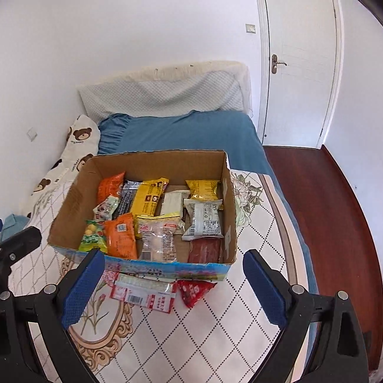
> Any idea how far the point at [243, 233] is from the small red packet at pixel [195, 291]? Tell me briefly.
Just about 16.2cm.
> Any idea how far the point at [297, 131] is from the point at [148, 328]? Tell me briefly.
Just about 219.7cm.
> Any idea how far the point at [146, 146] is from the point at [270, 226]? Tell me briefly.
Just about 108.5cm.
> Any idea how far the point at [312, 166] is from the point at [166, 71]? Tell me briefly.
Just about 174.6cm.
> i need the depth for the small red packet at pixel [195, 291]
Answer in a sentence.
It's about 27.8cm away.
